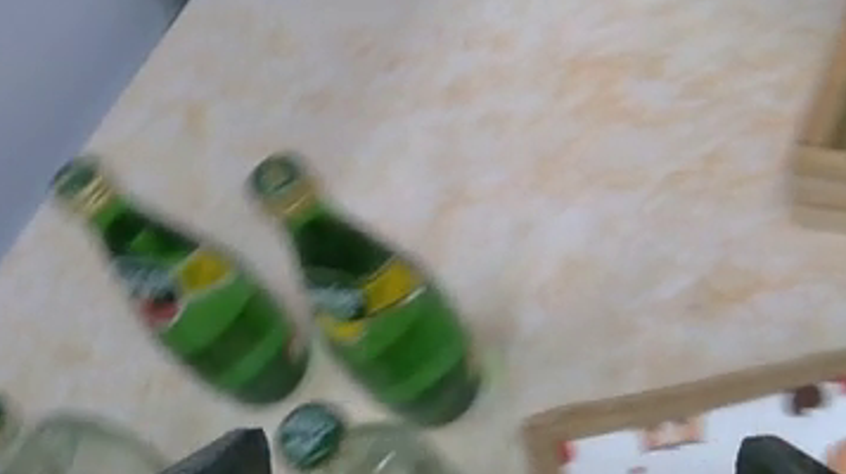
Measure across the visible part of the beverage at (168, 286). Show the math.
True size ≈ 5.1 cm
Edge pixels: (141, 314), (211, 244)
Size in the image = sqrt((211 - 141)^2 + (314 - 244)^2) = 99 px
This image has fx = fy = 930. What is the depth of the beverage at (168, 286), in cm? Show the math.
Depth = focal length * true size / size in the image = 930 * 5.1 / 99 = 47.9 cm
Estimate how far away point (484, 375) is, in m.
0.538
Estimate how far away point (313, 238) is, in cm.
41.2
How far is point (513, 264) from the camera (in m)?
0.578
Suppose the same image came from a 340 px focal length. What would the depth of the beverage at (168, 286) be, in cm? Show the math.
Depth = focal length * true size / size in the image = 340 * 5.1 / 99 = 17.5 cm
